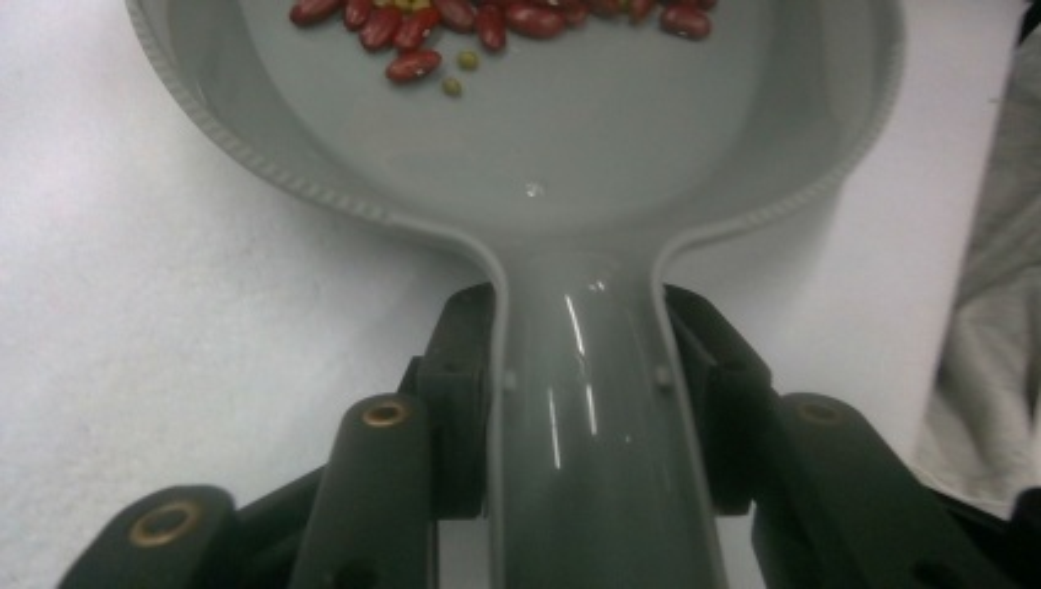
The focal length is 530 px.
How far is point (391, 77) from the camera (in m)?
0.137
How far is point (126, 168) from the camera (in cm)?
12.3
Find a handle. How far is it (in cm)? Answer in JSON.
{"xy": [602, 511], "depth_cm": 6.9}
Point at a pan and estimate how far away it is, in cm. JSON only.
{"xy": [627, 141], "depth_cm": 13.6}
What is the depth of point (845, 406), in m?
0.068
